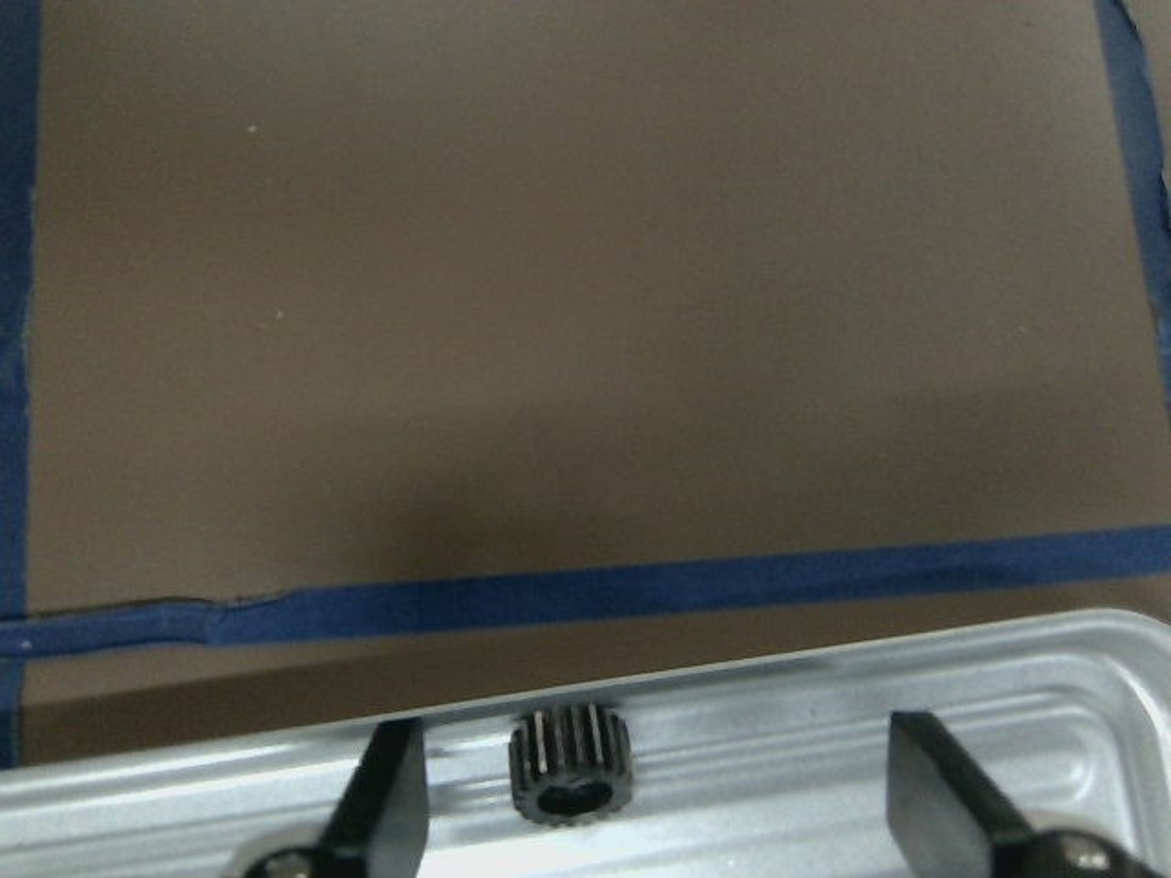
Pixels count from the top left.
Operator: To grasp the dark toothed gear, what opening width is needed? Roughly is fine.
Robot: roughly 21 mm
Operator: What depth does the camera see the dark toothed gear at? Roughly is fine.
Robot: Around 146 mm.
